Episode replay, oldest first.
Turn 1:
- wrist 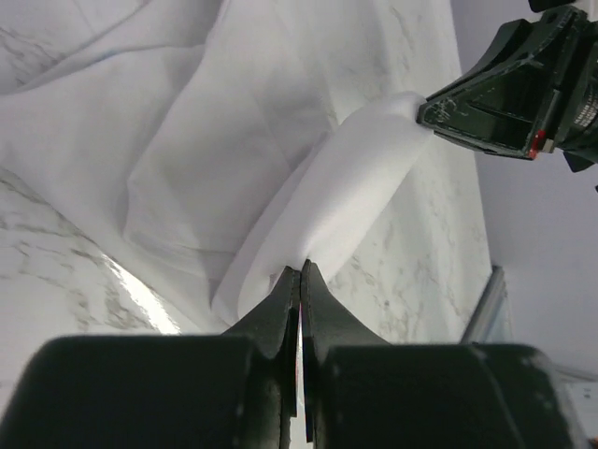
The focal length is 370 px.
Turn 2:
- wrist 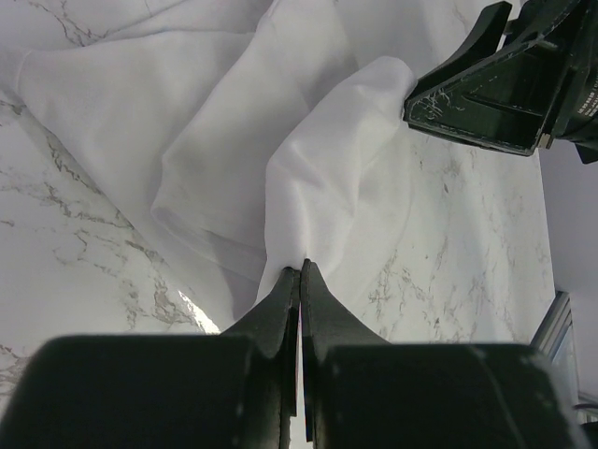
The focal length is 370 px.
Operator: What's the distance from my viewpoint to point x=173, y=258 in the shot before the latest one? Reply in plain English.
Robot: Maybe 23.6 cm.
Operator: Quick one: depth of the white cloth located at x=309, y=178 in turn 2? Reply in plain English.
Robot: Approximately 17.7 cm.
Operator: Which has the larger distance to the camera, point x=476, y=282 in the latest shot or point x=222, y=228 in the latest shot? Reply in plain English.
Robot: I'd go with point x=476, y=282 in the latest shot.
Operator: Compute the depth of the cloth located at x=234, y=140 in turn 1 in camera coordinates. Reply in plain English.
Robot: Approximately 26.6 cm.
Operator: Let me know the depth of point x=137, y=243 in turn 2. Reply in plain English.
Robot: Its depth is about 20.3 cm.
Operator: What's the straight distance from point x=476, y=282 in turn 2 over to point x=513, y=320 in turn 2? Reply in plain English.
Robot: Just about 15.4 cm.
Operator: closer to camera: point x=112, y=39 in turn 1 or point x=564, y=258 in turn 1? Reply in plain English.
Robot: point x=112, y=39 in turn 1
